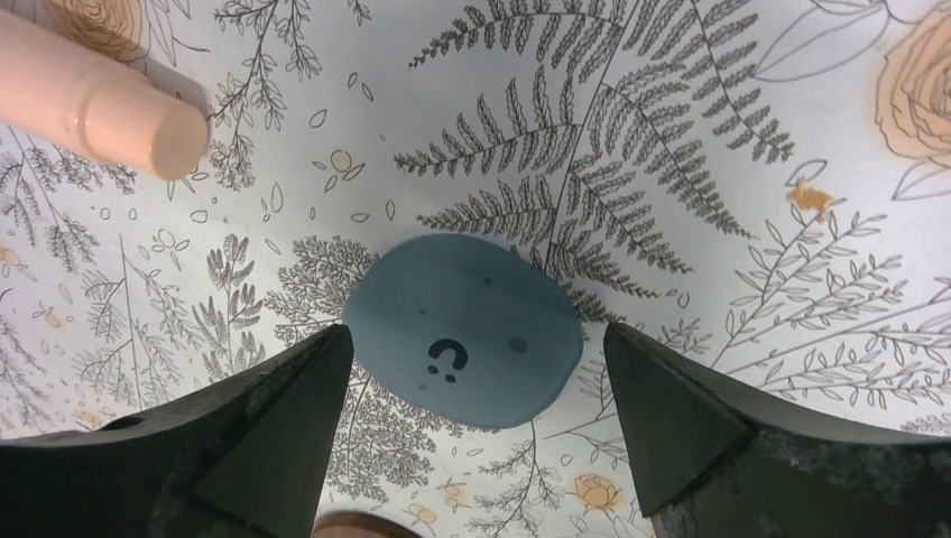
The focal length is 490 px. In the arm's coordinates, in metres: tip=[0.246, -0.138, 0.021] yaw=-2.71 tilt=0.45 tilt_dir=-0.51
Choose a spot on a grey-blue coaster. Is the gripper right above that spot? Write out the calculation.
Grey-blue coaster: pixel (460, 318)
Where the gripper would land: (492, 304)
Gap right in the picture: about -0.011 m
Gap up in the picture: about -0.008 m
Picture right, in the arm's axes = (cos(yaw), sin(yaw)) = (cos(-2.71), sin(-2.71)) = (-0.908, -0.418)
Picture up, in the arm's axes = (-sin(yaw), cos(yaw)) = (0.418, -0.908)
Move = gap right * picture right + gap up * picture up = -0.011 * (-0.908, -0.418) + (-0.008) * (0.418, -0.908) = (0.007, 0.012) m
Goal = tip + move = (0.246, -0.138) + (0.007, 0.012) = (0.253, -0.126) m
Length of the move = sqrt(0.007^2 + 0.012^2) = 0.014 m
Lined up (within 0.02 m)? 0.014 < 0.02, so yes
